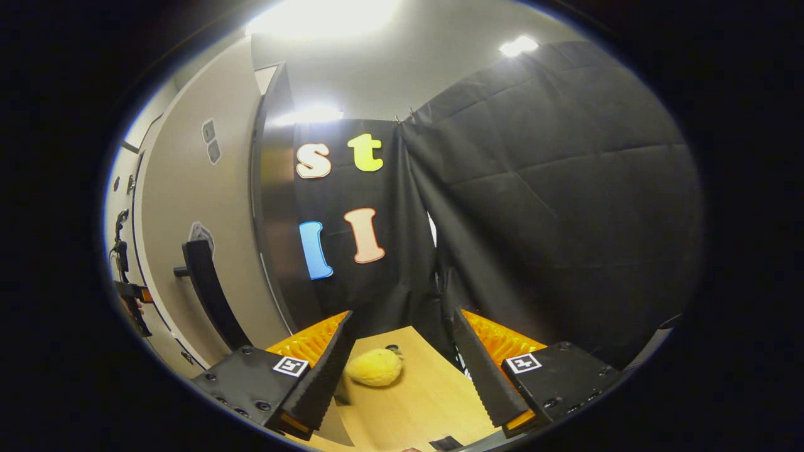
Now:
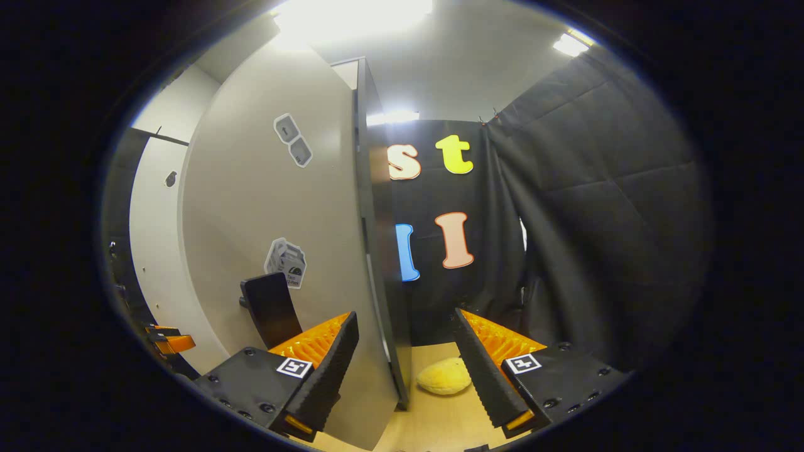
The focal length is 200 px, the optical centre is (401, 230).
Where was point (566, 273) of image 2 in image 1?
[476, 260]
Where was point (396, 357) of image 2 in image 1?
hidden
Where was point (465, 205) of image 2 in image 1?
[374, 201]
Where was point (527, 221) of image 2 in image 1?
[435, 214]
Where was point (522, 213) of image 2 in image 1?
[429, 206]
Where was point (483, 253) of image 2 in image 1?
[394, 246]
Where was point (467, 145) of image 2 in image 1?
[379, 144]
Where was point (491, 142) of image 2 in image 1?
[403, 140]
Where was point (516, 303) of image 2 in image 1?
[432, 293]
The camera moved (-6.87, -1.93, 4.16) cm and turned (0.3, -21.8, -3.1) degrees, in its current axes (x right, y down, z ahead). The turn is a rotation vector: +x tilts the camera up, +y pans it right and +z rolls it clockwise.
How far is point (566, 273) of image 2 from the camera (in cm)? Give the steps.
Same point in image 1: (476, 260)
Lens distortion: too large to triangulate
Depth ≈ 55.5 cm
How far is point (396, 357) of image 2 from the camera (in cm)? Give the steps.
Same point in image 1: hidden, so can't triangulate
Depth ≈ 30.3 cm
